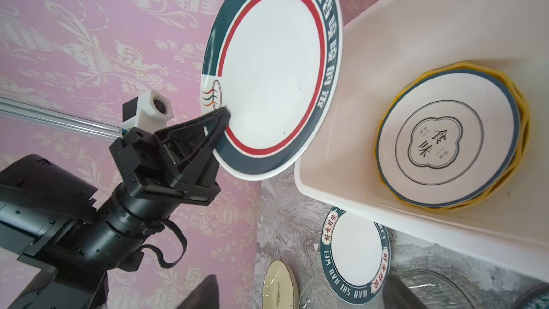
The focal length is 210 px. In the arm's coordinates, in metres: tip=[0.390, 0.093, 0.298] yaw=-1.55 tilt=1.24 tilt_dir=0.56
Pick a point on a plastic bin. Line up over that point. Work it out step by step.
Plastic bin: at (524, 26)
Going straight down, the gripper lands at: (517, 288)
Gap right in the image ≈ 0.106 m
Gap up in the image ≈ 0.218 m
Image right, in the arm's axes = (cos(yaw), sin(yaw)) = (cos(-1.55), sin(-1.55)) = (0.021, -1.000)
Image up, in the arm's axes = (-sin(yaw), cos(yaw)) = (1.000, 0.021)
Move = gap right × image right + gap up × image up = 0.106 × (0.021, -1.000) + 0.218 × (1.000, 0.021) = (0.220, -0.101) m
Goal = tip + move = (0.390, 0.093) + (0.220, -0.101) = (0.610, -0.008) m
Length of the move = √(0.220² + (-0.101)²) = 0.242 m
Lined up already (within 0.02 m)? 0.242 ≥ 0.02, so no
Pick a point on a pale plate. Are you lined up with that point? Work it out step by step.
Pale plate: at (447, 140)
Going straight down, the gripper lands at: (517, 288)
Gap right in the image ≈ -0.003 m
Gap up in the image ≈ 0.166 m
Image right, in the arm's axes = (cos(yaw), sin(yaw)) = (cos(-1.55), sin(-1.55)) = (0.021, -1.000)
Image up, in the arm's axes = (-sin(yaw), cos(yaw)) = (1.000, 0.021)
Move = gap right × image right + gap up × image up = -0.003 × (0.021, -1.000) + 0.166 × (1.000, 0.021) = (0.166, 0.006) m
Goal = tip + move = (0.390, 0.093) + (0.166, 0.006) = (0.556, 0.099) m
Length of the move = √(0.166² + 0.006²) = 0.166 m
Lined up (within 0.02 m)? 0.166 ≥ 0.02, so no
